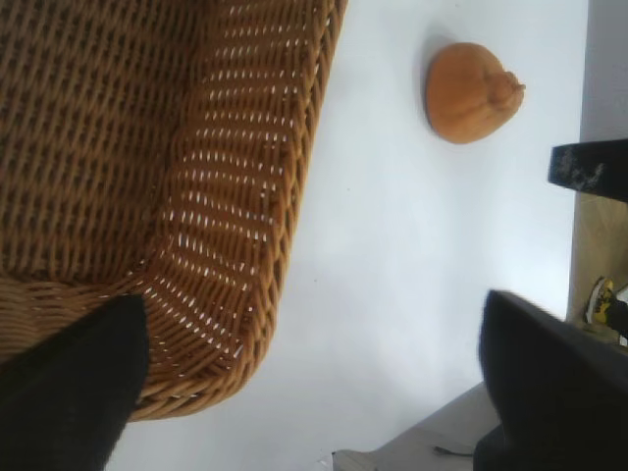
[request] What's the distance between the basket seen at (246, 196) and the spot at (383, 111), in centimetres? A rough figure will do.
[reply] Approximately 19 centimetres
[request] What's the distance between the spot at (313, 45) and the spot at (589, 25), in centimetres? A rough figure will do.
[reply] Approximately 51 centimetres
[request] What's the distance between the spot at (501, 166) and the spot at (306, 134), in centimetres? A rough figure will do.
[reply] Approximately 34 centimetres
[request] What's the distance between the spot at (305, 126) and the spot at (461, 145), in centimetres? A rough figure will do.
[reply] Approximately 27 centimetres
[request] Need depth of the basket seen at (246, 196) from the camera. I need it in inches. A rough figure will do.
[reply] Approximately 10 inches
